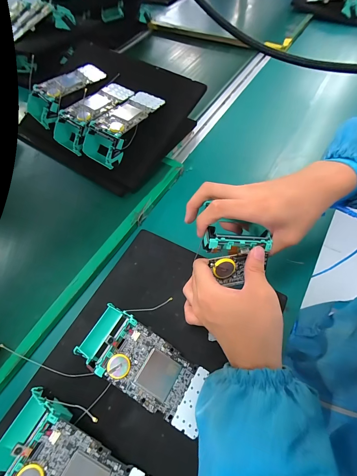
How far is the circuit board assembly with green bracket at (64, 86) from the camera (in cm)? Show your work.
Edges: (32, 117), (92, 64)
Physical span ≈ 16.7 cm
Span in pixels = √((92 - 32)² + (117 - 64)²) = 80 px
Focal length ≈ 240 px
Distance from the camera = focal length × physical span / span in pixels = 240 × 16.7 / 80 = 50.1 cm
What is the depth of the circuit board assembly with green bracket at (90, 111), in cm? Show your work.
Edges: (113, 82), (60, 144)
Physical span ≈ 16.2 cm
Span in pixels = √((113 - 60)² + (144 - 82)²) = 82 px
Distance from the camera = focal length × physical span / span in pixels = 240 × 16.2 / 82 = 47.4 cm
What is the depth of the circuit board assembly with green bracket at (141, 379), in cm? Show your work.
Edges: (75, 346), (197, 437)
Physical span ≈ 18.0 cm
Span in pixels = √((197 - 75)² + (437 - 346)²) = 152 px
Distance from the camera = focal length × physical span / span in pixels = 240 × 18.0 / 152 = 28.4 cm
